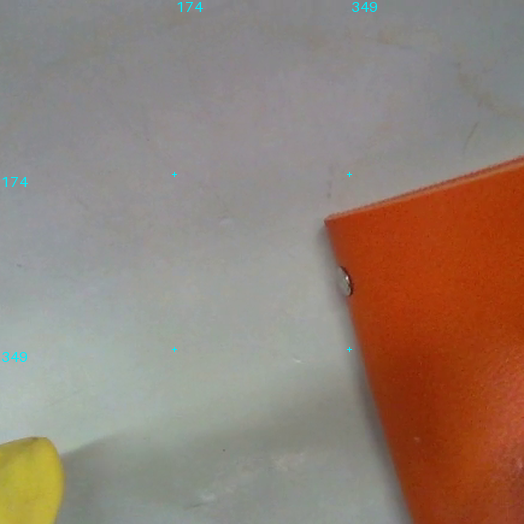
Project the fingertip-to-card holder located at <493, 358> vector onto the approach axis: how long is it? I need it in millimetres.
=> 18 mm forward.
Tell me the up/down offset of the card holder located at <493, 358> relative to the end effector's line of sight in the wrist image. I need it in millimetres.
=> Shift 12 mm up to line up.
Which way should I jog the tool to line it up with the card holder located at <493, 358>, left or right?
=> Right, as far as I can tell.
